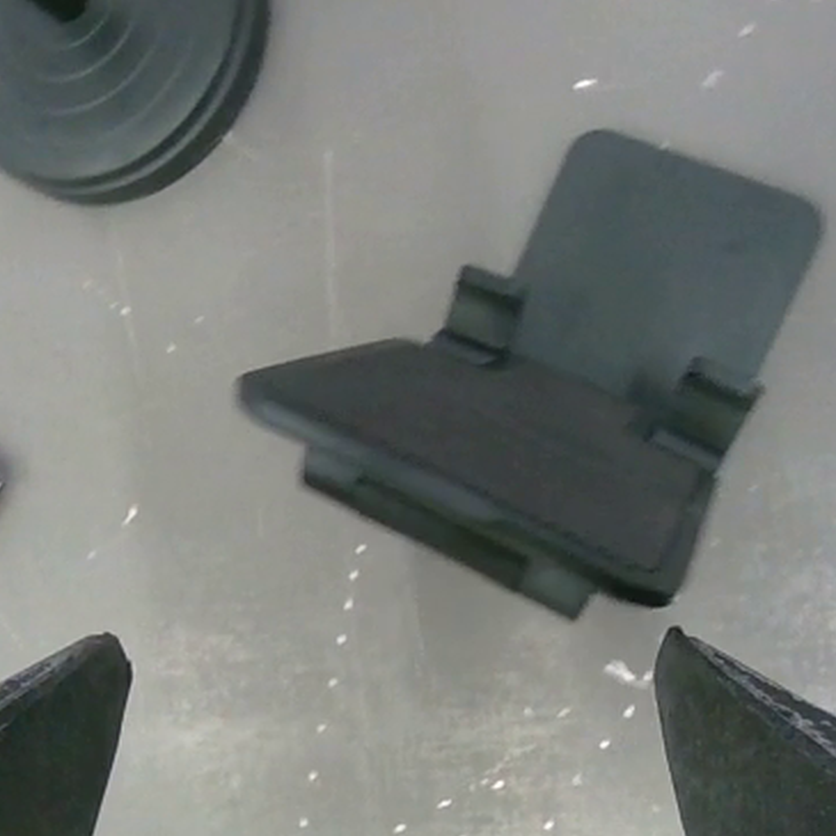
The distance from the fingertips to the phone stand seen at <97, 83> is 0.217 meters.
